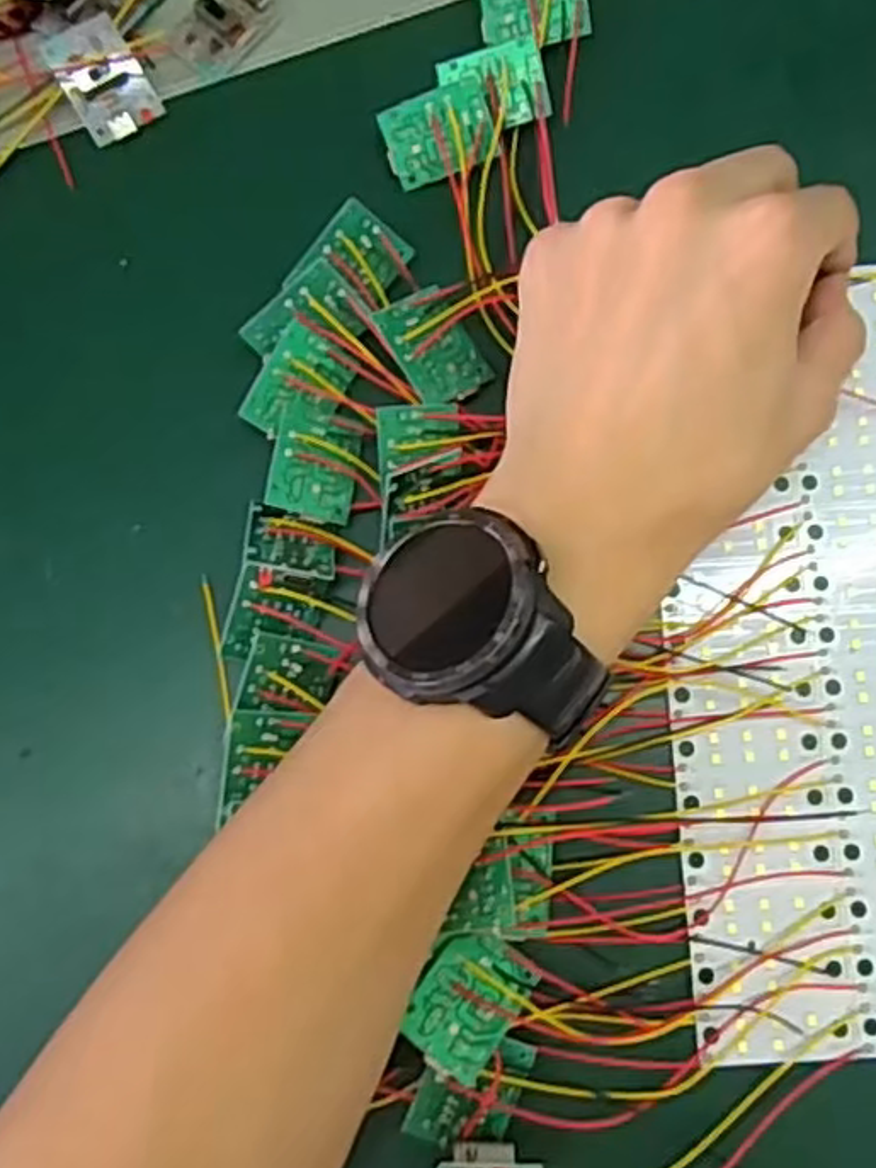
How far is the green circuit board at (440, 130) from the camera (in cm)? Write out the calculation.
Opposite edges: (386, 160), (499, 112)
Actual size ≈ 4.0 cm
Apparent size = √((499 − 386)² + (160 − 112)²) = 123 px
Focal length ≈ 1020 px
Depth = focal length × actual size / apparent size = 1020 × 4.0 / 123 = 33.2 cm
